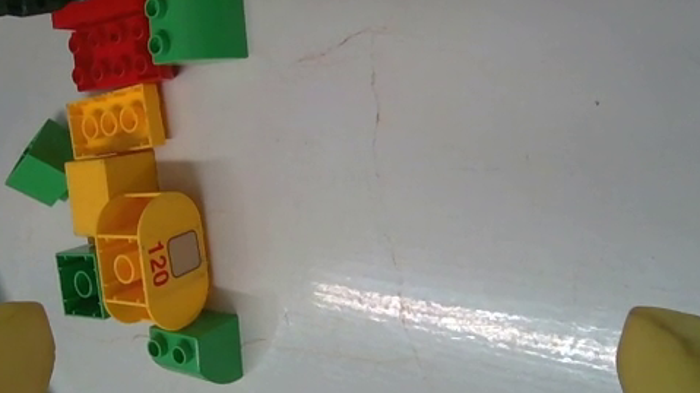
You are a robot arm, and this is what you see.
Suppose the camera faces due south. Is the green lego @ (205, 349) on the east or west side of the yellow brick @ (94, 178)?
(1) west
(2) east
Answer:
1
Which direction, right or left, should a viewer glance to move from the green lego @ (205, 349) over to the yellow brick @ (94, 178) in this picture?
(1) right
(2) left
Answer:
2
